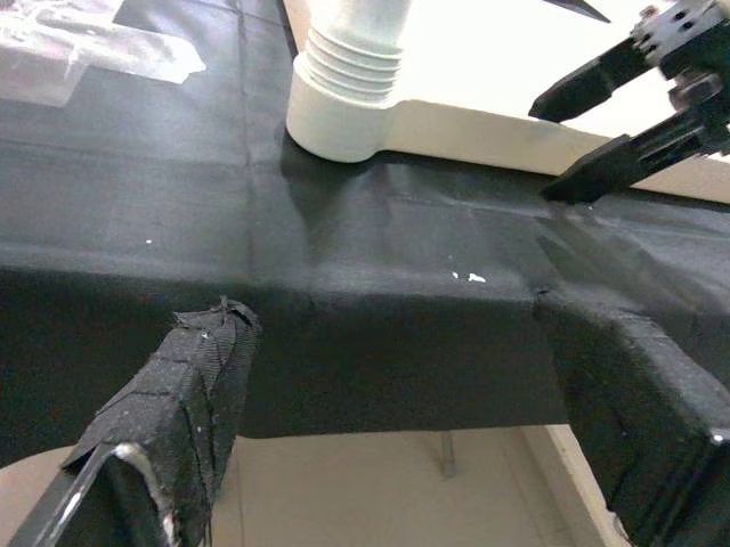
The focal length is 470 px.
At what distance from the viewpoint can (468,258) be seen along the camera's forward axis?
0.749 feet

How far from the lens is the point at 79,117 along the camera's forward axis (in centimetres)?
20.8

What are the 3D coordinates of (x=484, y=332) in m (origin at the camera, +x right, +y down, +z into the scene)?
(0.054, 0.027, 0.213)

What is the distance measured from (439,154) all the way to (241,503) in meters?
0.703

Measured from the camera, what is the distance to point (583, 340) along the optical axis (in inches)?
3.41

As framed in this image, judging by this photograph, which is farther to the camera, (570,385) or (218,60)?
(218,60)

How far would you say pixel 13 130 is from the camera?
0.189 metres

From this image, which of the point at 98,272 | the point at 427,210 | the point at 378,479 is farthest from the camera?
the point at 378,479

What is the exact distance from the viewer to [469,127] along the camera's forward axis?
0.850 feet

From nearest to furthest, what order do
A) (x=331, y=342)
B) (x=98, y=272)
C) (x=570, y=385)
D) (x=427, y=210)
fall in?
(x=570, y=385), (x=98, y=272), (x=331, y=342), (x=427, y=210)

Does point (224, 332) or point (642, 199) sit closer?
point (224, 332)

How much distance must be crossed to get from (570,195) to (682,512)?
23.9 centimetres

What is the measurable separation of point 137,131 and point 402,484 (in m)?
0.787

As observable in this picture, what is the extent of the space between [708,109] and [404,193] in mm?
147

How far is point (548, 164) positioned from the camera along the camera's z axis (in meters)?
0.294

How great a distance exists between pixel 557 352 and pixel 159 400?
77 mm

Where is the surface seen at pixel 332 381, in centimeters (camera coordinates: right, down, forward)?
(-1.5, 4.8, 20.6)

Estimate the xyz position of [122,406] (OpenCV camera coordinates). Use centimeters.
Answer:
(-3.4, 1.8, 6.4)

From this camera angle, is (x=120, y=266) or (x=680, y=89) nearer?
(x=120, y=266)

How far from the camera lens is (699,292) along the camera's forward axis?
276mm

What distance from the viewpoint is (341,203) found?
0.225 meters

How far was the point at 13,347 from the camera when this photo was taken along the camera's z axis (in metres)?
0.160

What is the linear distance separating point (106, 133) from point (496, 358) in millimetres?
209
